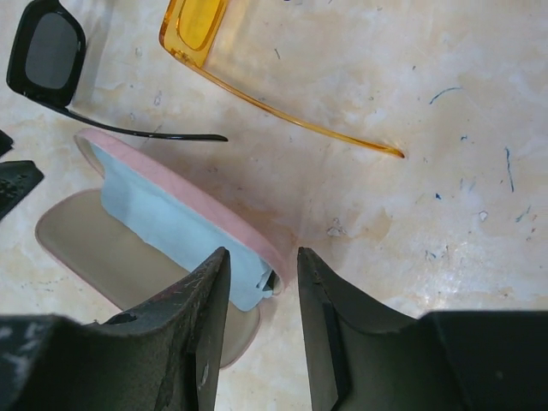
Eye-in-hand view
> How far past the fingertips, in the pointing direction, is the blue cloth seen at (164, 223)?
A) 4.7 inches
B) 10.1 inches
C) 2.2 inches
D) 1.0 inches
C)
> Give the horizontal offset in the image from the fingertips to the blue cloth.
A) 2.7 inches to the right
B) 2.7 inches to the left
B)
